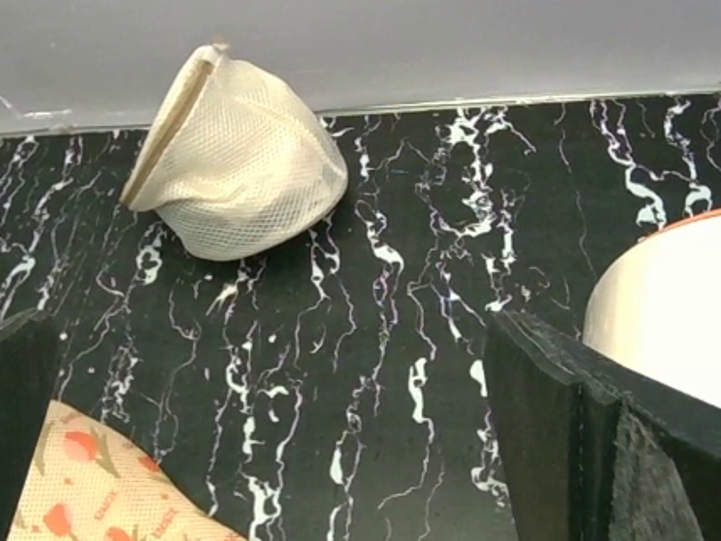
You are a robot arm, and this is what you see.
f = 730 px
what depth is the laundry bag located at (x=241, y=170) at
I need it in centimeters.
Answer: I'd say 60 cm.
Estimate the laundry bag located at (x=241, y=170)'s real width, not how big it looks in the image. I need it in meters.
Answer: Approximately 0.15 m.
